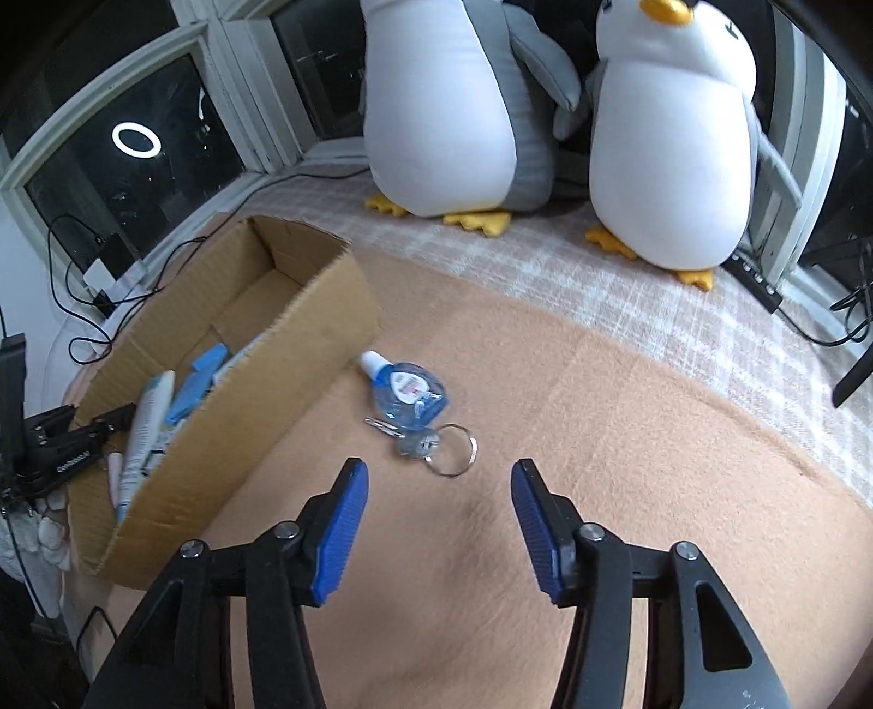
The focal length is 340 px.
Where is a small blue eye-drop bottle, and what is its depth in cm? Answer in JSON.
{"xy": [410, 397], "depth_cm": 16.1}
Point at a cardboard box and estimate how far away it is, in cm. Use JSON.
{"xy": [289, 281], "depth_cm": 25.6}
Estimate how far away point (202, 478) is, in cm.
13.9
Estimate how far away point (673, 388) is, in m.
0.15
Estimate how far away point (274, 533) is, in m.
0.07
